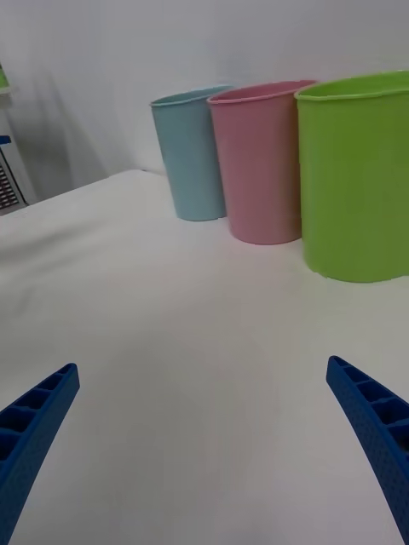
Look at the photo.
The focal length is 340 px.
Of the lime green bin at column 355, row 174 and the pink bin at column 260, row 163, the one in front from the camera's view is the lime green bin.
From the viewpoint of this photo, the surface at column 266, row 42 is 55.9 centimetres away.
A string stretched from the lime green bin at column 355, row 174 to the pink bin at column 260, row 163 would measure 15.2 centimetres.
